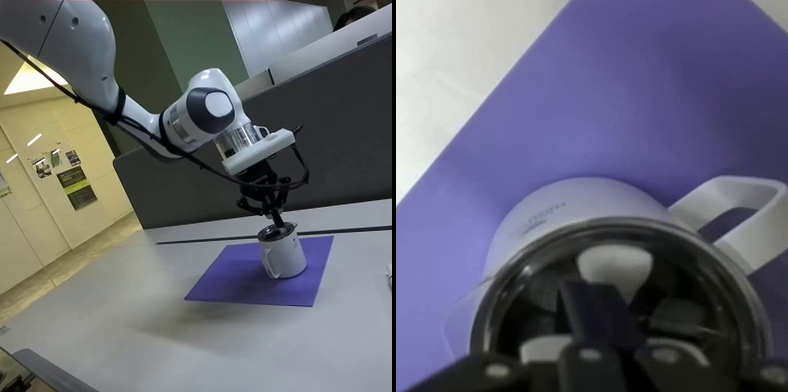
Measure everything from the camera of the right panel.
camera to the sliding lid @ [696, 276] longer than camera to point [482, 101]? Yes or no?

No.

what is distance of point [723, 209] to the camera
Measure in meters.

Approx. 0.239 meters.

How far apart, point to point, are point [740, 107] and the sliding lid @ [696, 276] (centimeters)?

Approx. 10.6 centimeters.

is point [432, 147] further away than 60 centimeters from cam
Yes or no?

No.

